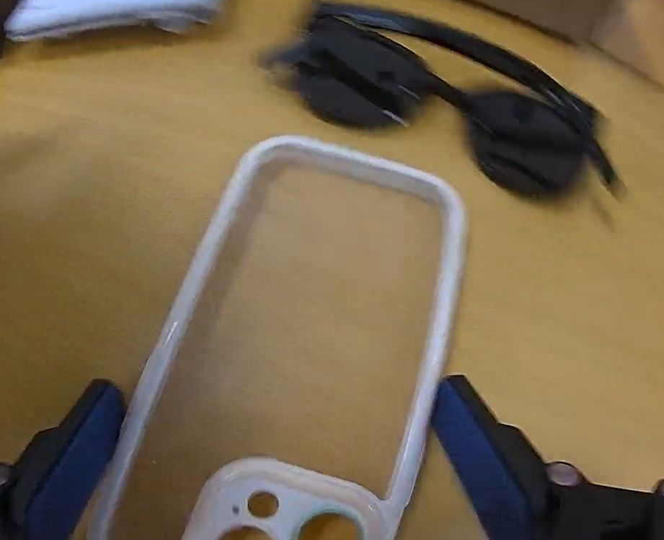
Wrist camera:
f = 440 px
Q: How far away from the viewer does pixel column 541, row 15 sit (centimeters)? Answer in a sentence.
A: Pixel column 541, row 15 appears at a camera distance of 19.6 centimeters.
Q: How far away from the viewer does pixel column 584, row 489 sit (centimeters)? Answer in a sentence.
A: Pixel column 584, row 489 appears at a camera distance of 6.7 centimeters.
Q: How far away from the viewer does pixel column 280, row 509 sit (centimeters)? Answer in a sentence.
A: Pixel column 280, row 509 appears at a camera distance of 9.9 centimeters.
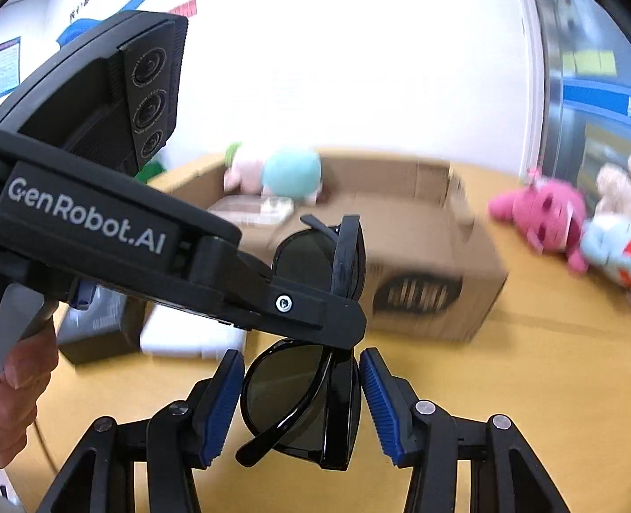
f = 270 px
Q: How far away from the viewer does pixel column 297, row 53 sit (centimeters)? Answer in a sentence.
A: Pixel column 297, row 53 appears at a camera distance of 82.5 centimeters.
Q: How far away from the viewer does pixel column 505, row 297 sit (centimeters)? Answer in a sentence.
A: Pixel column 505, row 297 appears at a camera distance of 28.9 centimeters.
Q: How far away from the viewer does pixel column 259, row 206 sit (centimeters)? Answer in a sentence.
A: Pixel column 259, row 206 appears at a camera distance of 49.4 centimeters.
